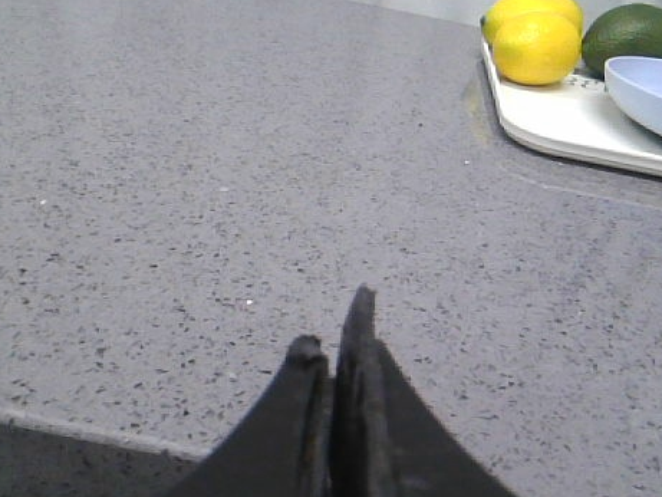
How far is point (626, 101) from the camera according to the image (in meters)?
0.462

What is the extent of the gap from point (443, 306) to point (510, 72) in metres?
0.326

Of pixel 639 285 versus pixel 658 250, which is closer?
pixel 639 285

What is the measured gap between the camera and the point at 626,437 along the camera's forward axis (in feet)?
0.715

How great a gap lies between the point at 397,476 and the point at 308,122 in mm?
347

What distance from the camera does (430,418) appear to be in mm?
93

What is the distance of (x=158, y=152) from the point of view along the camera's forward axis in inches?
13.45

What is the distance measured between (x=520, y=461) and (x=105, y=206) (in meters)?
0.187

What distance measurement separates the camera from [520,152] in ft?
1.389

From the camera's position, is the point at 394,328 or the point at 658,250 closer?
the point at 394,328

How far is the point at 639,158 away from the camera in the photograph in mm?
413

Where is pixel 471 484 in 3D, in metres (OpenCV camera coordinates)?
(0.015, 0.025, 0.076)

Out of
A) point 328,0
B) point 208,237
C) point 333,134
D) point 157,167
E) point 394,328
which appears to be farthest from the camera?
point 328,0

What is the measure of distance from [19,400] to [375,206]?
18.1cm

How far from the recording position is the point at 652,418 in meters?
0.227

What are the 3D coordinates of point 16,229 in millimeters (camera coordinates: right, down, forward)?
(-116, -7, 264)

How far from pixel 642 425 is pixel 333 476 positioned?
157mm

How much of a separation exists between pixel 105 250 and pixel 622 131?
0.380 metres

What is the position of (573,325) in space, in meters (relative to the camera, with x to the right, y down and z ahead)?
(0.092, 0.029, 0.268)

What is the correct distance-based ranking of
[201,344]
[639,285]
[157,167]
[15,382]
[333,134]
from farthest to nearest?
[333,134], [157,167], [639,285], [201,344], [15,382]

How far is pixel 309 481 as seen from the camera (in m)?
0.080

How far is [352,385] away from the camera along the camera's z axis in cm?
10.9
